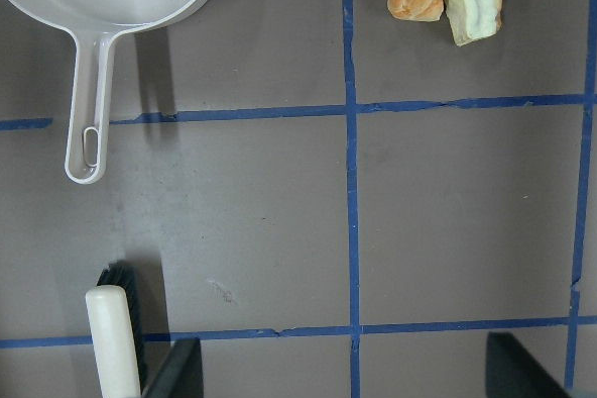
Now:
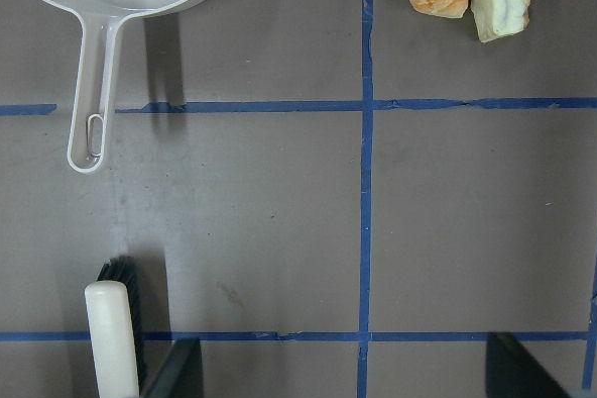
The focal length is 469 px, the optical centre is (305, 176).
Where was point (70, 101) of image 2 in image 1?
[65, 115]
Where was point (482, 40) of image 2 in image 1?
[457, 44]
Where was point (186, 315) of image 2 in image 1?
[183, 316]
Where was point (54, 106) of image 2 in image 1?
[51, 120]
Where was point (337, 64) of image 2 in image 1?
[320, 70]
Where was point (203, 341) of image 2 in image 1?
[202, 341]
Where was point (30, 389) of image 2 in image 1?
[35, 393]
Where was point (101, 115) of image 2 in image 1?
[96, 127]
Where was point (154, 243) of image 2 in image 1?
[151, 248]
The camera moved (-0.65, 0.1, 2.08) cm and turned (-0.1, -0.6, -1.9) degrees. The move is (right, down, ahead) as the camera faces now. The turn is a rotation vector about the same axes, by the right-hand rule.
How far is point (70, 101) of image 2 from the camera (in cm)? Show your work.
Match in image 1: (65, 115)
Lens distortion: small
Without the rotation = (65, 115) rotated by (0.1, 0.6, 1.9) degrees = (73, 107)
Parallax in y = 107 - 101 = 6 px, too small to triangulate
Depth by eye ≈ 45.6 cm
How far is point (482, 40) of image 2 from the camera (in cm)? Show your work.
Match in image 1: (457, 44)
Lens distortion: small
Without the rotation = (457, 44) rotated by (0.1, 0.6, 1.9) degrees = (467, 48)
Parallax in x = 467 - 482 = -15 px
Pixels from centre = 467 - 305 = 162 px
Depth = (focal length · move right - pixels from centre · move ahead) / parallax = (469 · (-0.65) - 162 · 2.08) / (-15) = (-304.85 - 336.96) / (-15) = -641.81 / (-15) = 42.8 cm
